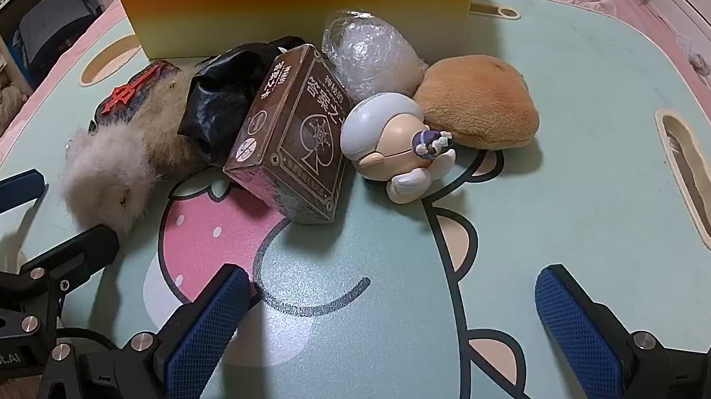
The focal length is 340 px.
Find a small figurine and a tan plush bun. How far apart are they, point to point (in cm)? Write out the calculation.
Small figurine: pixel (393, 144), depth ≈ 11.4 cm
Tan plush bun: pixel (476, 111), depth ≈ 12.7 cm
Difference in the image plane ≈ 3.5 cm
Depth difference = 12.7 - 11.4 = 1.3 cm
Straight-line distance = √(difference in the image plane² + depth difference²) = √(3.5² + 1.3²) = 3.7 cm
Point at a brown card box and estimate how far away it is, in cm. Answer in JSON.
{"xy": [294, 133], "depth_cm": 10.5}
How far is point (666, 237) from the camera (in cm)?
11.9
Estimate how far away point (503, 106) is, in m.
0.13
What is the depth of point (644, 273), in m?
0.11
